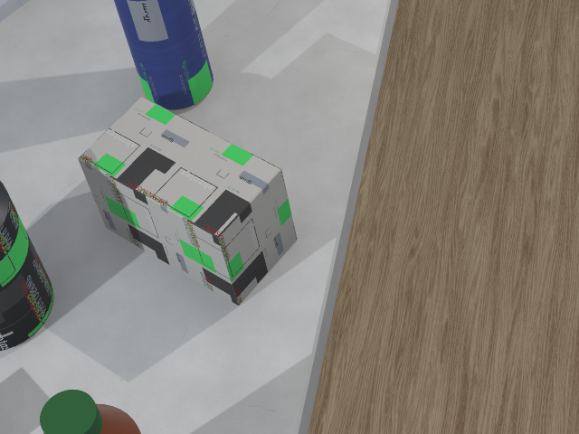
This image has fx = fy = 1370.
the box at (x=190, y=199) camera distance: 33.8 in
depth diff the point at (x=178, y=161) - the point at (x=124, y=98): -5.8 in
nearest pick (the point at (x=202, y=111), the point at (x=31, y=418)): the point at (x=31, y=418)
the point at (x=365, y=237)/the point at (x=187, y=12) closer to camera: the point at (x=187, y=12)
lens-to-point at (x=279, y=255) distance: 35.9 in
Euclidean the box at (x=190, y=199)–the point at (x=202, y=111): 6.4 in
